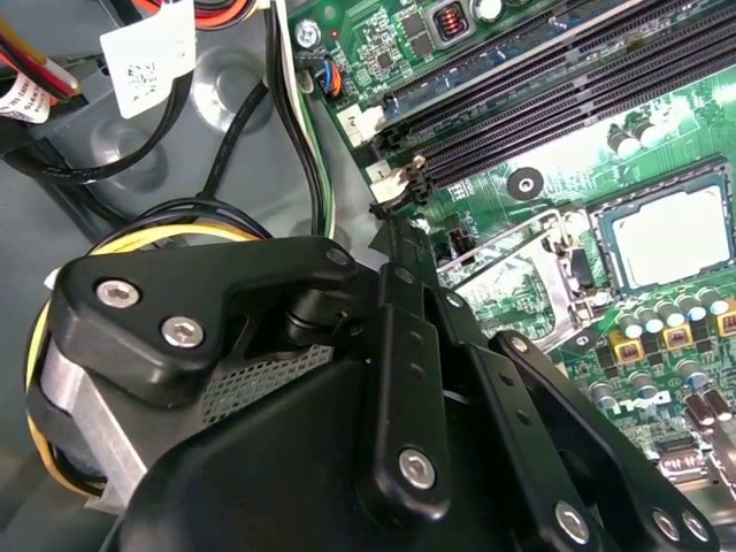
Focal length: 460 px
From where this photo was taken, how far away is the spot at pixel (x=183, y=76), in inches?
3.5in
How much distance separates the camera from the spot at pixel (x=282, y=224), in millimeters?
188mm
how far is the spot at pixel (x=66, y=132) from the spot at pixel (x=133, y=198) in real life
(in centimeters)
3.3cm
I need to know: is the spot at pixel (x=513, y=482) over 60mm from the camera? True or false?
true
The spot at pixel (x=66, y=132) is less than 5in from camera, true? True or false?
false
